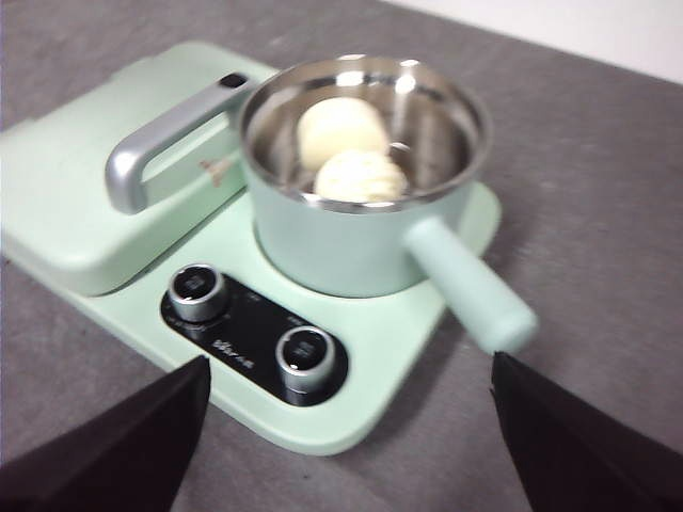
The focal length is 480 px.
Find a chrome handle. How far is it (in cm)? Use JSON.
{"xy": [161, 144], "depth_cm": 31.3}
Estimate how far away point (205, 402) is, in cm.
12.0
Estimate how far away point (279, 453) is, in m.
0.308
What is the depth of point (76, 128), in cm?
38.1
